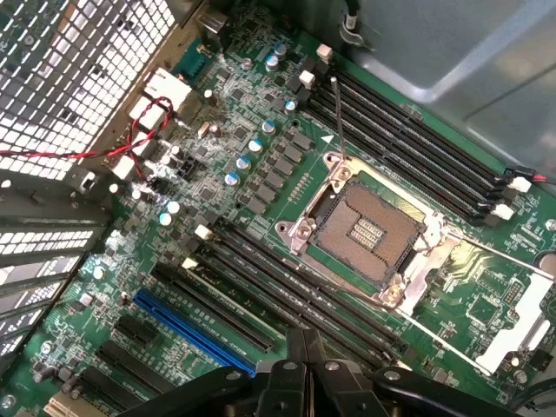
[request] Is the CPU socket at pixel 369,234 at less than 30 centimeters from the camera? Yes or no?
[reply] yes
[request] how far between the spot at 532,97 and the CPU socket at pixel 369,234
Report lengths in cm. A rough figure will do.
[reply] about 11 centimeters
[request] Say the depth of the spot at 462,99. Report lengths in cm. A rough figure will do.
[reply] about 20 centimeters
